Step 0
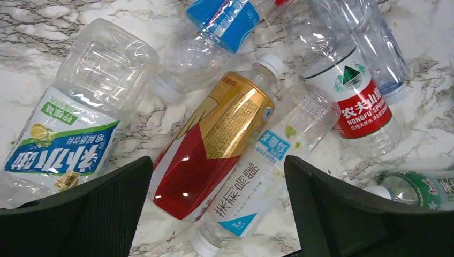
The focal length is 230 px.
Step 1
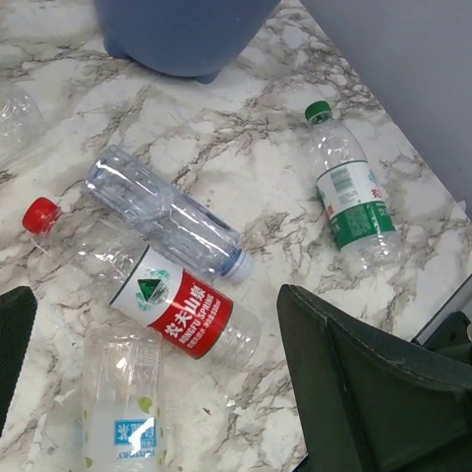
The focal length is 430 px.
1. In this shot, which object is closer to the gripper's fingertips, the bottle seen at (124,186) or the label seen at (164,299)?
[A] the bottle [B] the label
B
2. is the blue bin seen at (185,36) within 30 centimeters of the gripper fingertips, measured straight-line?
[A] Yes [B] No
B
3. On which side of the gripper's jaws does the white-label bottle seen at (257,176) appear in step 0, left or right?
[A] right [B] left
A
